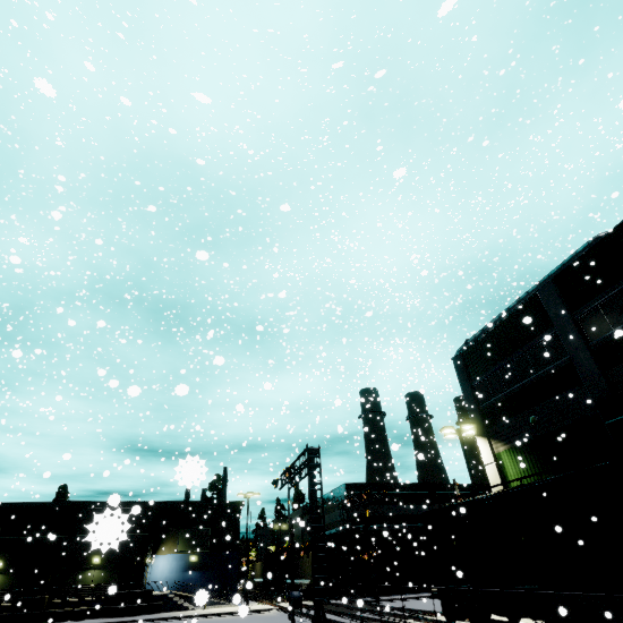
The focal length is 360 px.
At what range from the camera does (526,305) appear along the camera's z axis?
69.6 feet

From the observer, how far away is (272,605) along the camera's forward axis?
32463 millimetres

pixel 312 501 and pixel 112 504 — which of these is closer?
pixel 112 504

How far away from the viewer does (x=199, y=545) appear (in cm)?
4346

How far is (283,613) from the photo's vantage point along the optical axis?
1085 inches

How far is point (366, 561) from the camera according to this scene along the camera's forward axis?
37.9 metres

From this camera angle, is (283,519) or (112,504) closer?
(112,504)

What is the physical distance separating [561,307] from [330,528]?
39815 millimetres

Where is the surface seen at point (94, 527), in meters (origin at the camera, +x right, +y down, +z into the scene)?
(-1.00, 1.00, 1.62)

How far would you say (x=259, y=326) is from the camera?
7.93 metres

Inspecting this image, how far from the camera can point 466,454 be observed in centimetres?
2272

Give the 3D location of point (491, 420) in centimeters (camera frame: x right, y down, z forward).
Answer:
(1118, 694, 2243)

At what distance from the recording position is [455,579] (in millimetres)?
16383

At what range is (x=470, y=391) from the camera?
79.4 ft

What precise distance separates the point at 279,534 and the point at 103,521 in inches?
3310

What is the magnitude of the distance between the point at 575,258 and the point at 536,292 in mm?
2708

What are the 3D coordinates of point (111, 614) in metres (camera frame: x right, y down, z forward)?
(-16.80, 25.59, 29.19)

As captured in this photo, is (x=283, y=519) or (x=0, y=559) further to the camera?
(x=283, y=519)

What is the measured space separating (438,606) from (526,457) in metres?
17.4

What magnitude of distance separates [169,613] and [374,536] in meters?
21.6

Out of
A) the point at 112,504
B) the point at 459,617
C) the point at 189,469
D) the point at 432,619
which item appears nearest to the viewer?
the point at 189,469

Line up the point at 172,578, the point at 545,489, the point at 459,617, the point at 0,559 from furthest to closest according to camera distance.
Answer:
the point at 172,578, the point at 0,559, the point at 459,617, the point at 545,489

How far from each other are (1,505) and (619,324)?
58.0 m
